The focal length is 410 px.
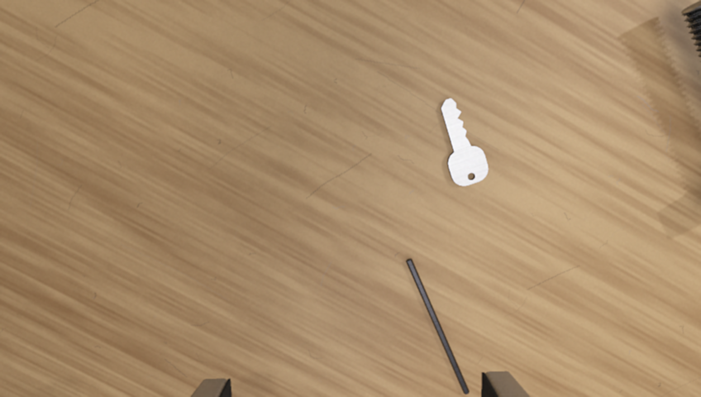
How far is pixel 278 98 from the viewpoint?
20.5 cm

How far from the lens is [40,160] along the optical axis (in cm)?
21.3

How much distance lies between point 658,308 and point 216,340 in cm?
24.0

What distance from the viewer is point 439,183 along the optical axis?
211 millimetres

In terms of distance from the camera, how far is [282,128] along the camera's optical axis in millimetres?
207

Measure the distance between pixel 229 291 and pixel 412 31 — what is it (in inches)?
6.45

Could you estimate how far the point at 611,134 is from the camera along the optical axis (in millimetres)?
205

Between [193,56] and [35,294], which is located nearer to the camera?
[193,56]

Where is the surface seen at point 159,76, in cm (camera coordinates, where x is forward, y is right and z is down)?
(20.4, -9.5, -6.0)

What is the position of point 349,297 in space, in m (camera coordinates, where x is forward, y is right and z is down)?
(0.223, -0.001, 0.053)

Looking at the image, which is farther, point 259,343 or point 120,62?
point 259,343

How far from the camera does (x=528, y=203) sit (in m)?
0.212

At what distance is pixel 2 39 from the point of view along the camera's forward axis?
20.2 centimetres

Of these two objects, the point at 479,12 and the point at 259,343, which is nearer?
the point at 479,12

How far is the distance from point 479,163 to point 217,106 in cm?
13.4

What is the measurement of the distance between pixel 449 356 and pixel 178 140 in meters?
0.183

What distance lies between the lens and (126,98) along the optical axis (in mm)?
206

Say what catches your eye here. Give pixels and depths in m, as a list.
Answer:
- key (462,149): 0.204 m
